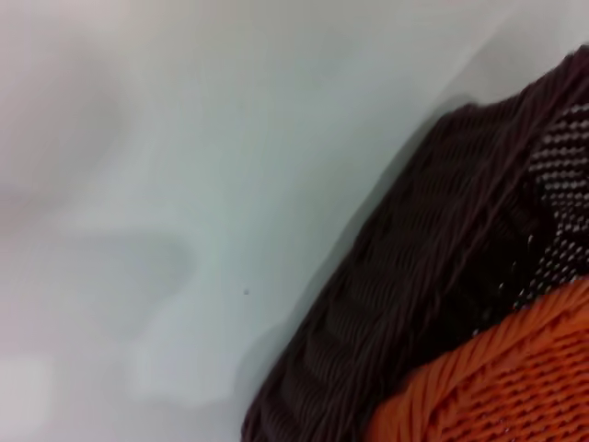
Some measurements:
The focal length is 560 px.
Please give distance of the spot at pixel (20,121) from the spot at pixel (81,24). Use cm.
4.4 centimetres.
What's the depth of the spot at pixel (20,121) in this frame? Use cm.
21.3 centimetres.
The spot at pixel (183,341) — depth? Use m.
0.274 metres.
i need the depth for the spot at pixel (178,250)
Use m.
0.261 metres.
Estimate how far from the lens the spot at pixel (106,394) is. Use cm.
25.7 centimetres.
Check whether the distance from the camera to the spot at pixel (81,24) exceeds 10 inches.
No.
